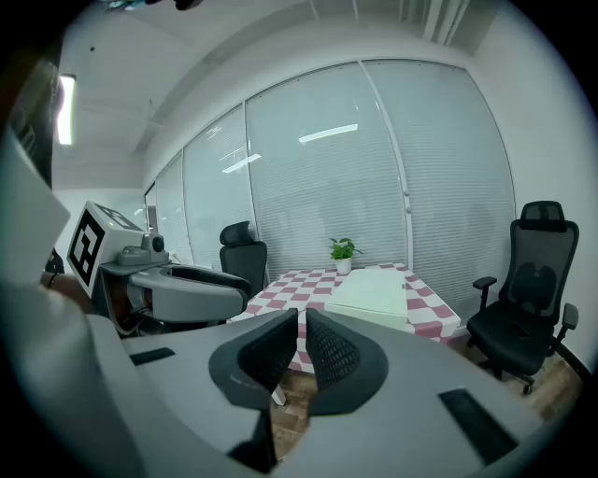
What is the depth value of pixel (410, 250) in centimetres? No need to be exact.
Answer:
76 centimeters
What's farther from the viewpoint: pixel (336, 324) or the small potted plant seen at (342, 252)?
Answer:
the small potted plant seen at (342, 252)
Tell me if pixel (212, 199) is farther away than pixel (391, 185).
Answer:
yes
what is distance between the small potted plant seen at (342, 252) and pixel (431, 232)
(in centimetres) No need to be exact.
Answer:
62 centimeters
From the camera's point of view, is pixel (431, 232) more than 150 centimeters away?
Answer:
no
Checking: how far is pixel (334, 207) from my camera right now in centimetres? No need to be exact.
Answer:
93 centimeters
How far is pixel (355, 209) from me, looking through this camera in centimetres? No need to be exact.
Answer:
88 centimeters
